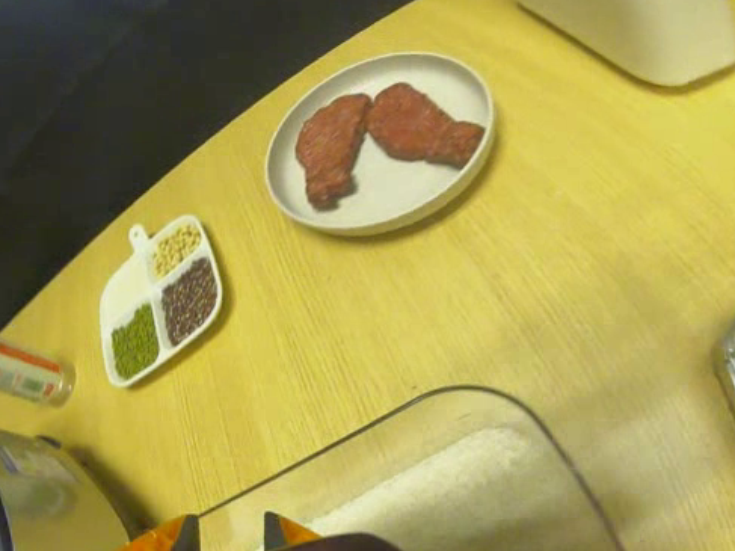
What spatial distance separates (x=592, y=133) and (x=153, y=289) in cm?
42.5

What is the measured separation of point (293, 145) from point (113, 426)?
35.6 cm

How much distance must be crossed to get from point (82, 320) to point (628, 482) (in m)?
0.57

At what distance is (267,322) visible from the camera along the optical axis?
0.38 metres

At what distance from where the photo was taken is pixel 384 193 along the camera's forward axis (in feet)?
1.25

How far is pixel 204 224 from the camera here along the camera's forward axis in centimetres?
47.9

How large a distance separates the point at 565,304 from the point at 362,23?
19.69 inches

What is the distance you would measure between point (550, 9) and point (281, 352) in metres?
0.40

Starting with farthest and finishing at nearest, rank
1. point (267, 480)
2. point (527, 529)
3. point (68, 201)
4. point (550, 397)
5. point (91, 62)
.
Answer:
point (68, 201), point (91, 62), point (267, 480), point (550, 397), point (527, 529)

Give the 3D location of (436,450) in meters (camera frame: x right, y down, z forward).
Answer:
(0.045, 0.113, 0.269)

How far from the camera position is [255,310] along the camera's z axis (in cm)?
39.4

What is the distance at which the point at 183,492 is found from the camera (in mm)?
333

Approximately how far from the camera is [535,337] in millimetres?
280

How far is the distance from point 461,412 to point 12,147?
579mm

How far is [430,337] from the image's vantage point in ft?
1.03

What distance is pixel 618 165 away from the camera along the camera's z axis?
0.30 metres

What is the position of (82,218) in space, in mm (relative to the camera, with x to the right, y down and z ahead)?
(-376, -97, 571)

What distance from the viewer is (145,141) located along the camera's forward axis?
21.70 inches

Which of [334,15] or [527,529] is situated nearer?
[527,529]

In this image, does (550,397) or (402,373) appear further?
(402,373)

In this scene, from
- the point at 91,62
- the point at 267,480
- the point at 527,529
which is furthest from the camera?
the point at 91,62

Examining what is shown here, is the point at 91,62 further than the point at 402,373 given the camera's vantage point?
Yes

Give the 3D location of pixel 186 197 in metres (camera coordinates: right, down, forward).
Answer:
(-0.199, -0.104, 0.517)
